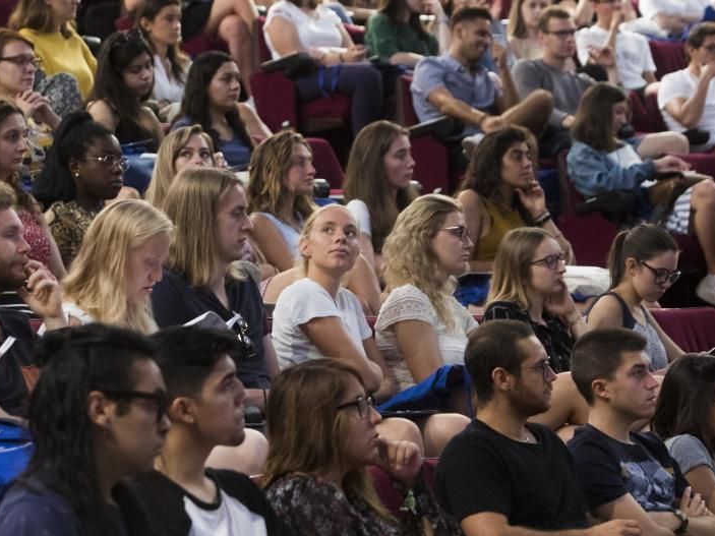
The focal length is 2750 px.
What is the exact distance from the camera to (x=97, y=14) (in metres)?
10.8

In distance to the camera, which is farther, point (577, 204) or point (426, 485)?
point (577, 204)

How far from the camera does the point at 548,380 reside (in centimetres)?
546

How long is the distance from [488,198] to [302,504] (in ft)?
13.1

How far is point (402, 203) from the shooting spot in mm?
8318

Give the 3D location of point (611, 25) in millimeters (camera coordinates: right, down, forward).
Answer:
(1144, -1089, 12401)

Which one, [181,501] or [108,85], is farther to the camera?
[108,85]

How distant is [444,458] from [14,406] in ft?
2.76

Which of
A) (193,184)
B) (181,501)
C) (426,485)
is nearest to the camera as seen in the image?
(181,501)

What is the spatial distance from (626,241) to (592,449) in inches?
72.8

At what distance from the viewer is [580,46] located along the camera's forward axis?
40.8 ft

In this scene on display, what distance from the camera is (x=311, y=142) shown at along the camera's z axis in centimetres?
959

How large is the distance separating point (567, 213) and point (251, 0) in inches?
65.5

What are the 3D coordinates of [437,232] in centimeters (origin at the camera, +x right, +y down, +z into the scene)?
(20, -9, 677)

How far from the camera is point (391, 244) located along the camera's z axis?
684cm

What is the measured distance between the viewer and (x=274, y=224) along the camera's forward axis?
24.4ft

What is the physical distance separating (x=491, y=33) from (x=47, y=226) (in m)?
5.03

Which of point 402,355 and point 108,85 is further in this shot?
point 108,85

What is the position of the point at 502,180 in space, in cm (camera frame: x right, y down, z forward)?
(45, -27, 844)

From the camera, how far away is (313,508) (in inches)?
179

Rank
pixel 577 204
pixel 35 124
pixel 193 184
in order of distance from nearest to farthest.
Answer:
pixel 193 184, pixel 35 124, pixel 577 204

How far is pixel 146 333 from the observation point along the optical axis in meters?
5.34

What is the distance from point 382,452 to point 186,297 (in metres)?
0.99
